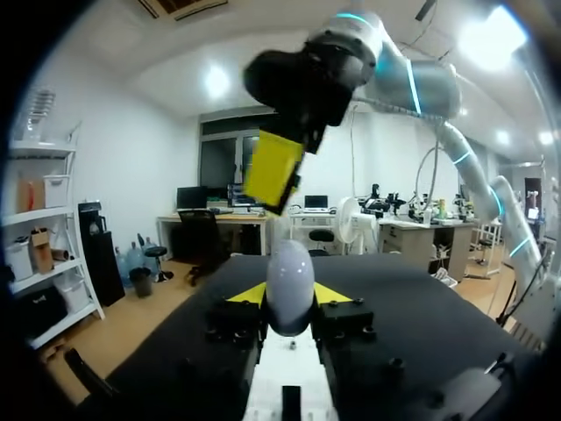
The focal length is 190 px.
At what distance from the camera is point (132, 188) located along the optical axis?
5.644 feet

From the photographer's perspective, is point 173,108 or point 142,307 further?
point 173,108

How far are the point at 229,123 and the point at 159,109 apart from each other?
1342 millimetres

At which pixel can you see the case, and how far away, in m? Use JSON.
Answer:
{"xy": [289, 288], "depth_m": 0.085}

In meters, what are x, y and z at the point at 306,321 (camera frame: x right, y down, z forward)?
(0.009, 0.058, 0.087)

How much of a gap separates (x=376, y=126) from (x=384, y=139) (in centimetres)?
25.2

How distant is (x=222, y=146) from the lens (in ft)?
9.892

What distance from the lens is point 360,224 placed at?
3.762ft

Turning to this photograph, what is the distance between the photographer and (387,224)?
4.985 ft

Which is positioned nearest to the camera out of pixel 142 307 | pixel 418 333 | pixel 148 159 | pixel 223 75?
pixel 418 333

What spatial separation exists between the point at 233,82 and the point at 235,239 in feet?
7.008

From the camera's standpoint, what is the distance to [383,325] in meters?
0.262

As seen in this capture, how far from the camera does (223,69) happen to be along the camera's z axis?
5.247 ft

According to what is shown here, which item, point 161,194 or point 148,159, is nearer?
point 148,159

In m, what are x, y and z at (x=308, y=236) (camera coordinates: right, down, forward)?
(0.261, 0.281, 2.368)

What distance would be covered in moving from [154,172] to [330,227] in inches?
102.82

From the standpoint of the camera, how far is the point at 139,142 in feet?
5.726

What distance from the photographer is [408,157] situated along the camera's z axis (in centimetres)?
246.0
